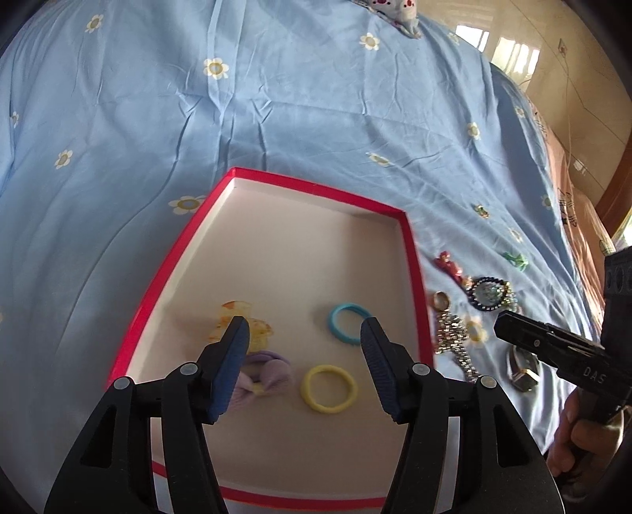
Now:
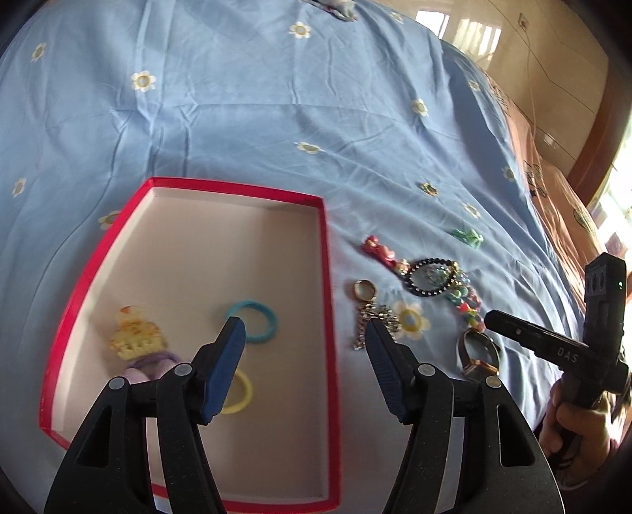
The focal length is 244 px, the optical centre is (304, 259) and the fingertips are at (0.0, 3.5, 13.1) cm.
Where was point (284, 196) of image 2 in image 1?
[370, 205]
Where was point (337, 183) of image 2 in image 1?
[411, 198]
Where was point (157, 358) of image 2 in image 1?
[263, 357]
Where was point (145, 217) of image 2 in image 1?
[226, 207]
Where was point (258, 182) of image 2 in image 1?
[344, 188]
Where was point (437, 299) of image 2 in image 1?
[493, 314]
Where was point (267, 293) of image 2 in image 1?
[362, 297]
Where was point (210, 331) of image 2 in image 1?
[314, 332]
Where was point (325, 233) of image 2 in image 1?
[413, 245]
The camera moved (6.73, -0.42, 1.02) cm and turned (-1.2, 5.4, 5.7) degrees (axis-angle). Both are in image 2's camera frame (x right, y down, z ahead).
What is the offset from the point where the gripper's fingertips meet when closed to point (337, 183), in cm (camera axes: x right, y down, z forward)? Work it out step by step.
Match in image 1: (411, 198)
Lens distortion: too large to triangulate
Depth by eye ≈ 31.4 cm
Right of the camera ≈ 4.4 cm
Down from the camera ≈ -10.2 cm
Offset = (right, down, depth) - fingertips = (4.4, -10.2, 31.4) - (0.0, 3.5, 13.1) = (4.4, -13.7, 18.3) cm
Would the fingertips close on that exact spot? no
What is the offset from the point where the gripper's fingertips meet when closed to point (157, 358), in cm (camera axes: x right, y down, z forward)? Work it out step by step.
Match in image 1: (263, 357)
Lens distortion: too large to triangulate
Depth by eye ≈ 13.9 cm
Right of the camera ≈ -10.3 cm
Down from the camera ≈ 6.9 cm
Offset = (right, down, depth) - fingertips = (-10.3, 6.9, 13.9) - (0.0, 3.5, 13.1) = (-10.3, 3.4, 0.8) cm
Would the fingertips close on that exact spot? no
